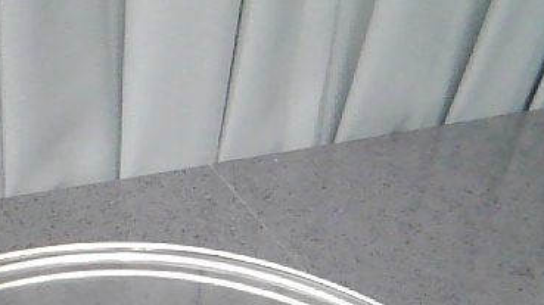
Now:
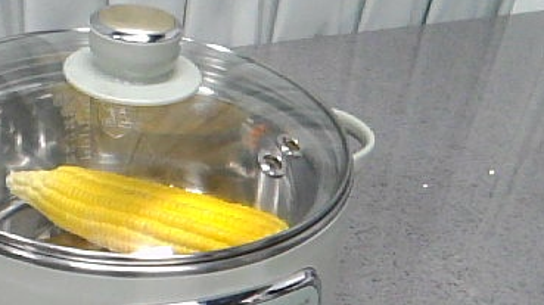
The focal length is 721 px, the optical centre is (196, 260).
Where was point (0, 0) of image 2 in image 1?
out of view
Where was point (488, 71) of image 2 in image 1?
out of view
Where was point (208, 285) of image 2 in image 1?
out of view
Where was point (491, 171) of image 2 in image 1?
out of view
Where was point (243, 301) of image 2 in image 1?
out of view
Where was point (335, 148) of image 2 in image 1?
out of view
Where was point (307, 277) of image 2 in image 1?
out of view
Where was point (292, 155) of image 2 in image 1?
out of view
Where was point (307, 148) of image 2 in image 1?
out of view
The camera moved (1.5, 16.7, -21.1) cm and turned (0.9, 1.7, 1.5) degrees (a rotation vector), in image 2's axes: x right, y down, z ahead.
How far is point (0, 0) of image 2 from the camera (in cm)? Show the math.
Match in image 1: out of view, so can't triangulate
Estimated depth ≈ 71.6 cm
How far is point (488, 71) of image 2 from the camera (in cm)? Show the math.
Match in image 1: out of view, so can't triangulate
Estimated depth ≈ 87.9 cm
